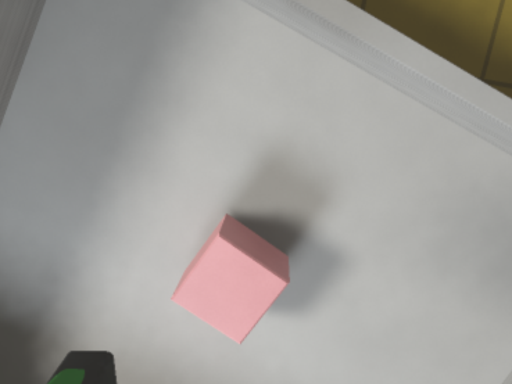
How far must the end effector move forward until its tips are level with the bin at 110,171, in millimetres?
Estimated 135 millimetres.

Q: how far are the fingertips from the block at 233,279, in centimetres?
The block at 233,279 is 10.3 centimetres away.

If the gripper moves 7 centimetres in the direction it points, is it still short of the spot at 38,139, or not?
Yes.

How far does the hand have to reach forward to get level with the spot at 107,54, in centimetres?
13.8 centimetres.

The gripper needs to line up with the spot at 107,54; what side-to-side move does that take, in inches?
Looks like 3.3 inches left.

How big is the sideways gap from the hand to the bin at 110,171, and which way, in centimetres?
Around 8.7 centimetres left.

